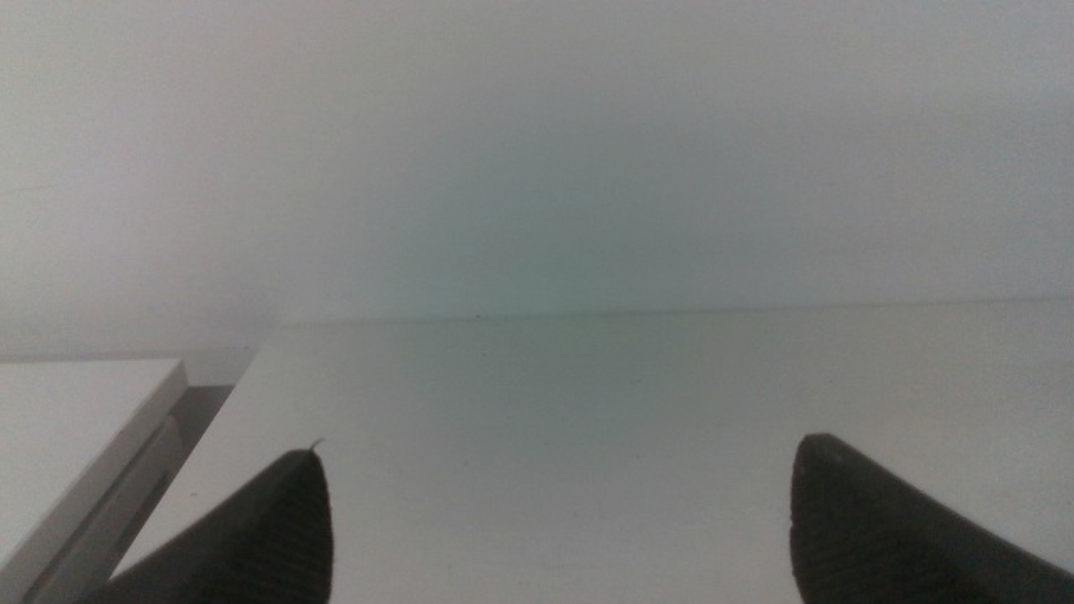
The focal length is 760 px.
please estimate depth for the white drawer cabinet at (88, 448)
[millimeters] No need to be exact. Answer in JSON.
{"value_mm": 492}
